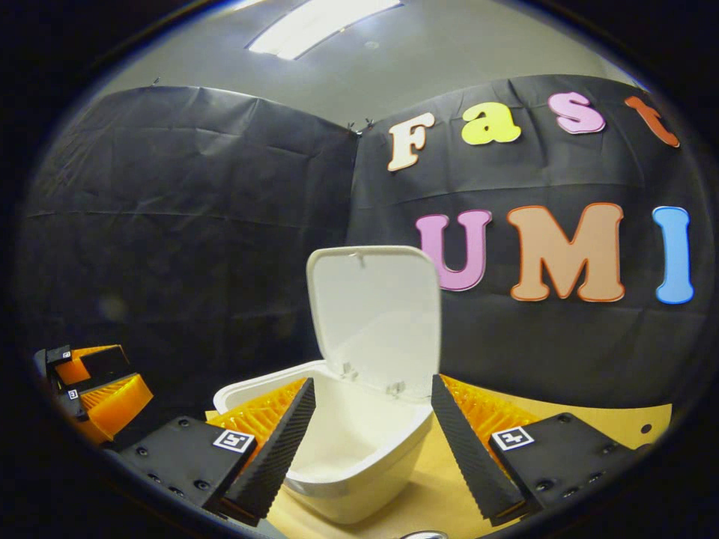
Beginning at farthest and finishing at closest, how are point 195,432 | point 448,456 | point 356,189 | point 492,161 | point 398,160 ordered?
point 356,189, point 398,160, point 492,161, point 448,456, point 195,432

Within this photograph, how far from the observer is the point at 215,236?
0.974 meters

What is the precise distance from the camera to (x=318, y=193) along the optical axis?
4.035 feet

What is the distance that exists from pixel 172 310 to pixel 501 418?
117.3 centimetres

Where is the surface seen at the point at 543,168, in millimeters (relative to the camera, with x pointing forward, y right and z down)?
(551, 564, -382)

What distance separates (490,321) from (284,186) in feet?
3.626

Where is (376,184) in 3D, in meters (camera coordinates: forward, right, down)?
(1.154, 0.080, -0.481)

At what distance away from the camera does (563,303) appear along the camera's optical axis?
0.497 meters

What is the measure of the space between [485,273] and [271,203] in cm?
97.7

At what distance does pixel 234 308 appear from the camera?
1010 millimetres

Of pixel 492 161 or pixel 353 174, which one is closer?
pixel 492 161

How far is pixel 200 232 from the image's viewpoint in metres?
0.937

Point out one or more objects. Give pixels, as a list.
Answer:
- bin [344,479]

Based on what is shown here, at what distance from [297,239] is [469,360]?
0.955 metres

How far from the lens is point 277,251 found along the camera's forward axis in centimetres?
111.5

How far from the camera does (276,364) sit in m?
1.094

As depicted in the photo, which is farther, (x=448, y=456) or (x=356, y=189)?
(x=356, y=189)

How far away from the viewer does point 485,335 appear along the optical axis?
0.675 metres
